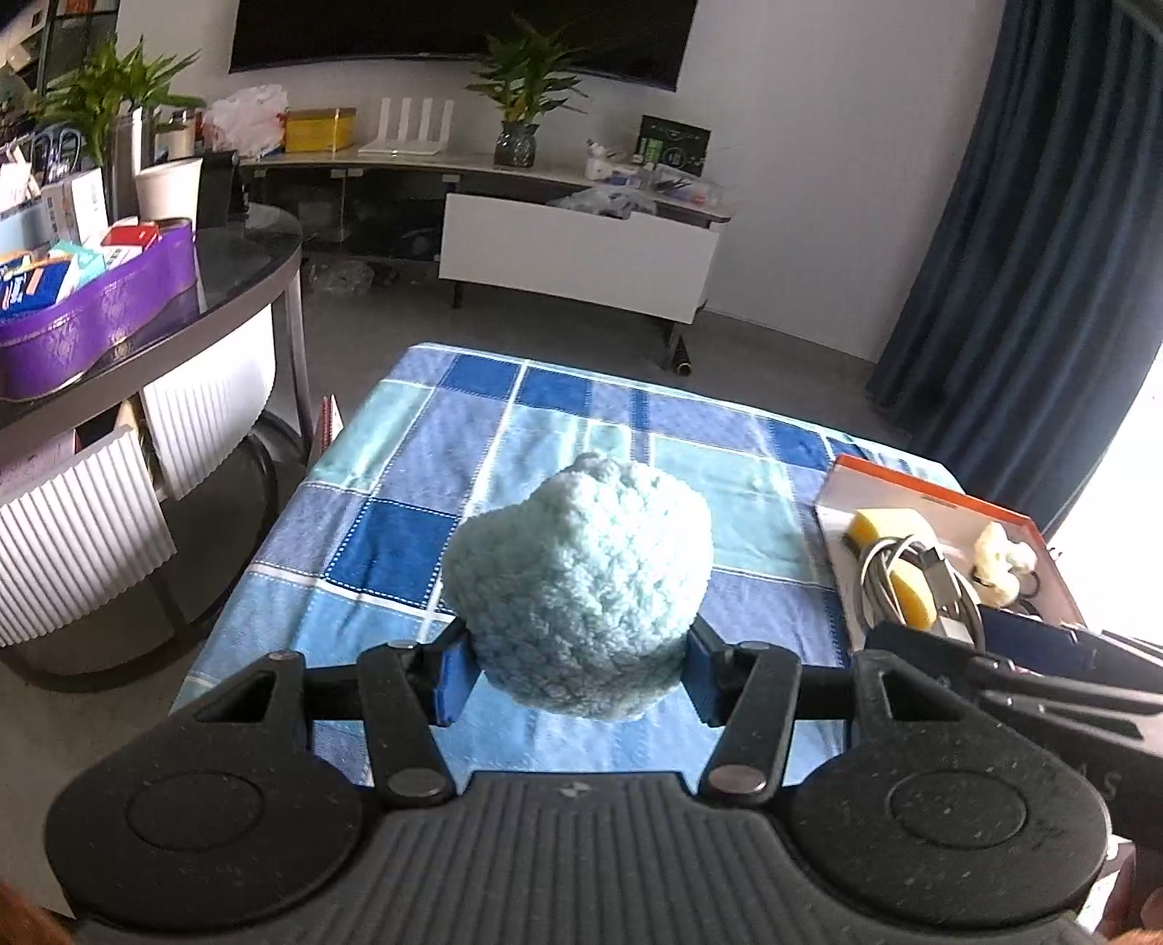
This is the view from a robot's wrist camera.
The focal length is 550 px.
### How much is the distance from the TV stand at <644, 264> to the orange-rimmed box at <858, 483>?
A. 1.262 m
B. 2.587 m
C. 1.807 m
D. 0.882 m
D.

### Figure out whether the blue plaid cloth or the TV stand is nearer the camera.
A. the TV stand
B. the blue plaid cloth
B.

### I want the one farther from the camera, the orange-rimmed box or the light-blue crocheted ball.
A. the light-blue crocheted ball
B. the orange-rimmed box
B.

### I'm curious how wide the light-blue crocheted ball is.
A. 0.027 m
B. 0.058 m
C. 0.267 m
D. 0.124 m
B.

